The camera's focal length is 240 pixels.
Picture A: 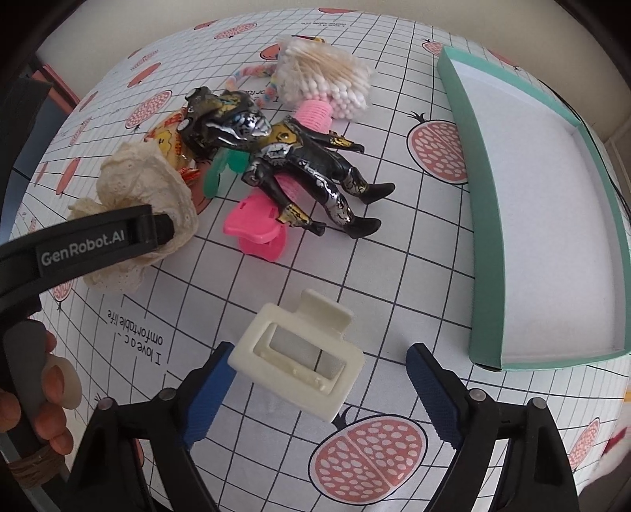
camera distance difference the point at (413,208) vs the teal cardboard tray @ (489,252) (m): 0.03
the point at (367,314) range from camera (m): 0.12
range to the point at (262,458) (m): 0.11
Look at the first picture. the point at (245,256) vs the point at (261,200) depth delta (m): 0.03
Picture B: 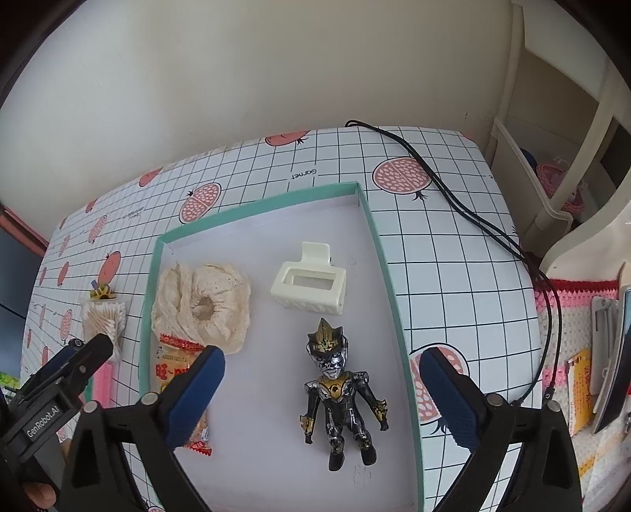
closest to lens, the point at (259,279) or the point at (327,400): point at (327,400)
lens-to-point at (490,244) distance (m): 0.19
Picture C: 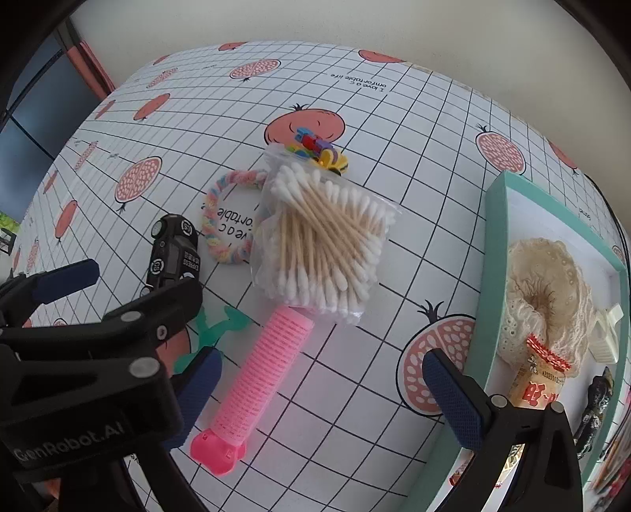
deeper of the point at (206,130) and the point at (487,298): point at (206,130)
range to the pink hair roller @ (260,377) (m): 0.12
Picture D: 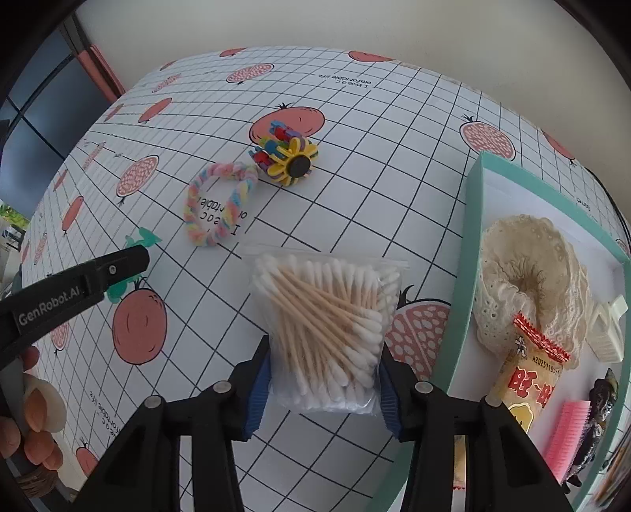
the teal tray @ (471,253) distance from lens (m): 0.12
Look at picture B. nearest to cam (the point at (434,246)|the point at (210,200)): point at (434,246)
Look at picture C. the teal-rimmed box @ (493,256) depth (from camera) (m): 0.13
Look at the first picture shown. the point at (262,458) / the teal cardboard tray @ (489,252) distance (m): 0.17
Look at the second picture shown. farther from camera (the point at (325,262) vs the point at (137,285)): point at (137,285)
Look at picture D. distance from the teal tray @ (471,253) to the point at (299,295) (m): 0.10
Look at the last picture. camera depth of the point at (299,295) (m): 0.11
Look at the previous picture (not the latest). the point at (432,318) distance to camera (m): 0.14
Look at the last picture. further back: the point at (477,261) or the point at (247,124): point at (247,124)
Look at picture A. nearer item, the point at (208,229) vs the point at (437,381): point at (437,381)
